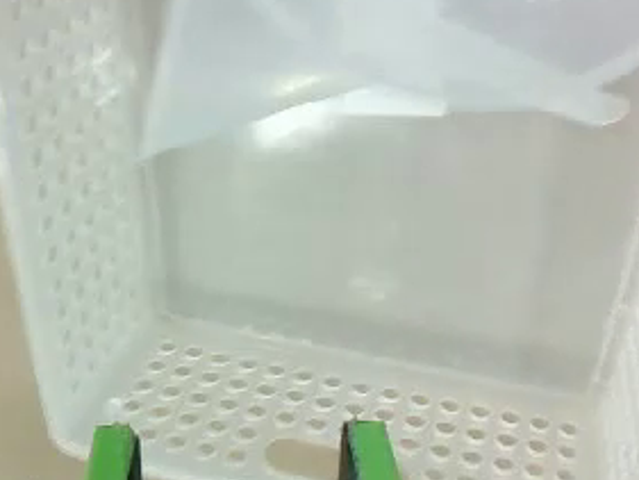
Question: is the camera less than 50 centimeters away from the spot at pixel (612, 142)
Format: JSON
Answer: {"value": true}

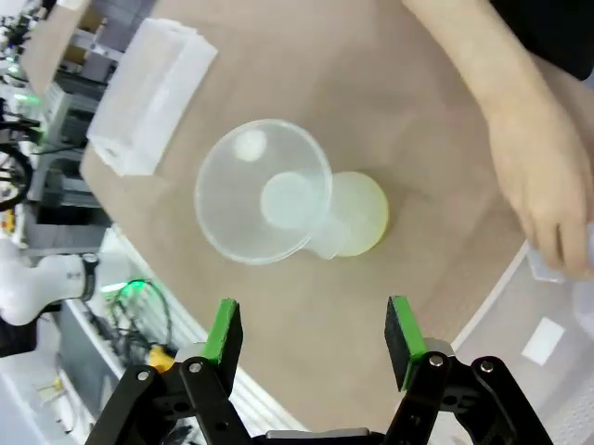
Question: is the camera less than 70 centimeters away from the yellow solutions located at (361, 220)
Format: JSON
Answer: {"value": true}

